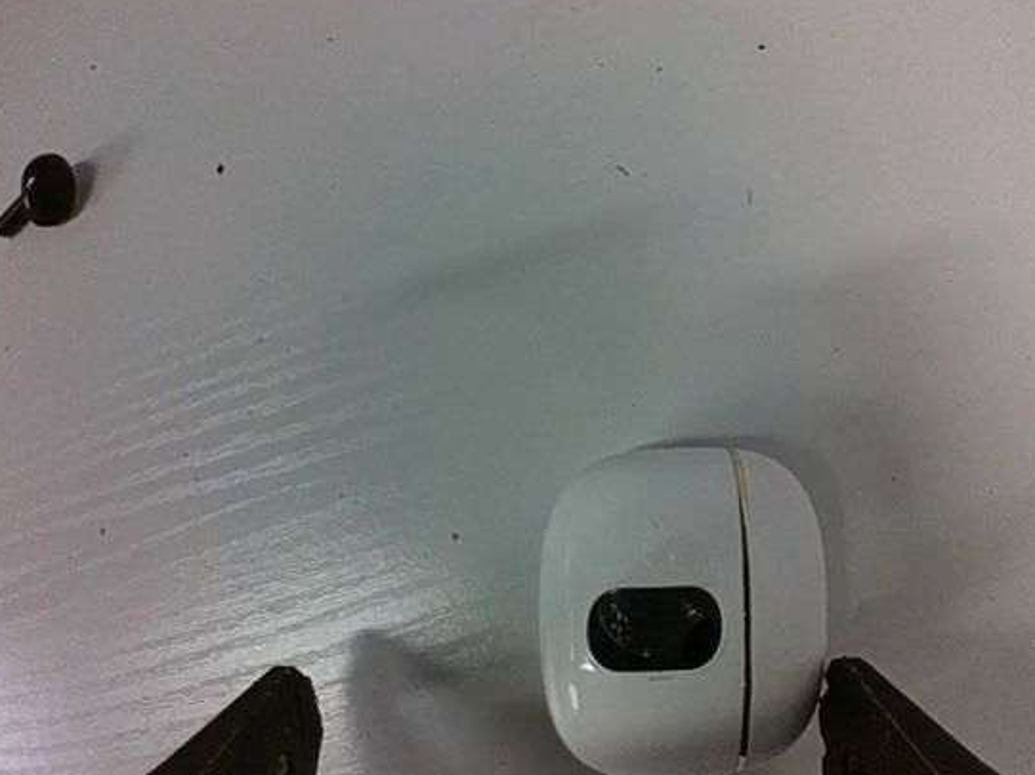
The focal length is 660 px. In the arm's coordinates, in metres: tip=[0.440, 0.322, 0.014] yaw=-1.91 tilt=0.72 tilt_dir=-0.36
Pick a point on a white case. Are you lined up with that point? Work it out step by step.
White case: pixel (684, 632)
Spot straight below the gripper: (568, 712)
Offset right in the image: about 0.017 m
Offset up in the image: about 0.013 m
Image right, in the arm's axes = (cos(yaw), sin(yaw)) = (cos(-1.91), sin(-1.91)) = (-0.333, -0.943)
Image up, in the arm's axes = (-sin(yaw), cos(yaw)) = (0.943, -0.333)
Move = offset right * image right + offset up * image up = 0.017 * (-0.333, -0.943) + 0.013 * (0.943, -0.333) = (0.007, -0.020) m
New position = tip + move = (0.440, 0.322) + (0.007, -0.020) = (0.447, 0.302) m
Length of the move = sqrt(0.007^2 + (-0.020)^2) = 0.021 m
Lined up (within 0.02 m)? 0.021 >= 0.02, so no
